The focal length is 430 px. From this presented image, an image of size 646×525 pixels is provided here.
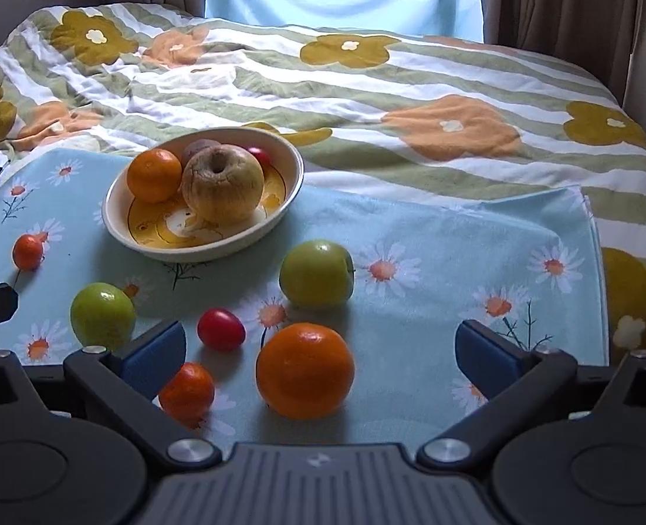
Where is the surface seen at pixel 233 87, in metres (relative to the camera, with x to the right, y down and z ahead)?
(-0.228, -0.444, 1.037)

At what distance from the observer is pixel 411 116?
878mm

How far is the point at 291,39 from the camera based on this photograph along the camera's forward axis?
1183 millimetres

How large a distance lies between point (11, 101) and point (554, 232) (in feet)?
4.36

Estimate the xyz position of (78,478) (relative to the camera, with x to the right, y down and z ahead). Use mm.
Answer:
(-33, 31, 48)

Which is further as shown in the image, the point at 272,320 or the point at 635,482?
the point at 272,320

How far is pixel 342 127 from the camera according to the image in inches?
34.65

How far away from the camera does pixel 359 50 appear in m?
1.10

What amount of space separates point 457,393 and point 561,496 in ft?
0.81

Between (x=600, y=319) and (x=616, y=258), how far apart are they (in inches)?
13.42

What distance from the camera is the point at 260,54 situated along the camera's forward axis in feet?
3.71

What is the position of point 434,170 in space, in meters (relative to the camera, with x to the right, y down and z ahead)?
(0.198, -0.161, 0.747)

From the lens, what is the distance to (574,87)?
984mm

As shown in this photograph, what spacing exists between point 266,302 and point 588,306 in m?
0.26

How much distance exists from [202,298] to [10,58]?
1284mm

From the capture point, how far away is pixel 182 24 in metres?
1.41

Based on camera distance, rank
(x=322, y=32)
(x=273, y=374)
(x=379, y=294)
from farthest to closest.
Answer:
(x=322, y=32) → (x=379, y=294) → (x=273, y=374)

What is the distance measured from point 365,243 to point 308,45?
983mm

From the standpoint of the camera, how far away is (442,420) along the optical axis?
0.875 ft

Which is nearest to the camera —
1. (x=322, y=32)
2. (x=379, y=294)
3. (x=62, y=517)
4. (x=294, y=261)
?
(x=62, y=517)

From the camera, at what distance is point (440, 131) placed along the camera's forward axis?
82.5 centimetres

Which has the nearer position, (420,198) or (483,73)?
(420,198)

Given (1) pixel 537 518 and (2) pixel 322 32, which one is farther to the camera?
(2) pixel 322 32
